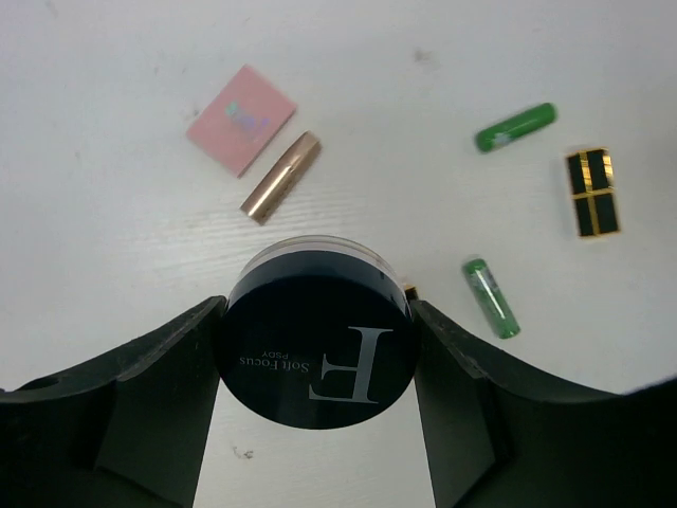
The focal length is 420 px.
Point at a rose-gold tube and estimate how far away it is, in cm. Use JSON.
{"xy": [280, 178], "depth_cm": 31.4}
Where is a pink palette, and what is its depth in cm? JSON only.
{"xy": [240, 119], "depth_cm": 31.9}
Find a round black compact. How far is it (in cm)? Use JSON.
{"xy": [315, 343], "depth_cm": 12.2}
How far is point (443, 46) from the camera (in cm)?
34.6
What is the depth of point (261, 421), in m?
0.329
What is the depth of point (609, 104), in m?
0.362
